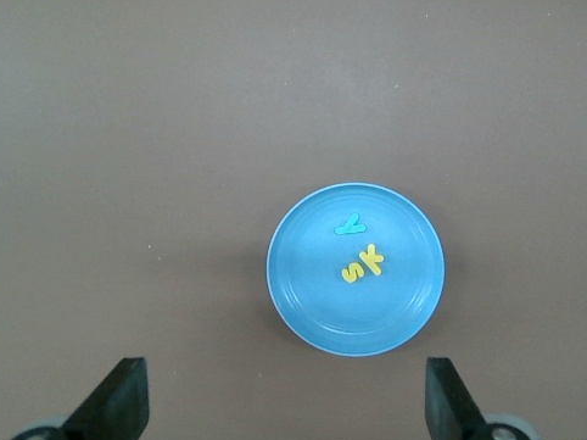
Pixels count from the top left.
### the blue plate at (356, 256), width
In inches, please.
7.7 in

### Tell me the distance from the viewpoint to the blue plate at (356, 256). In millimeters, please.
543 mm

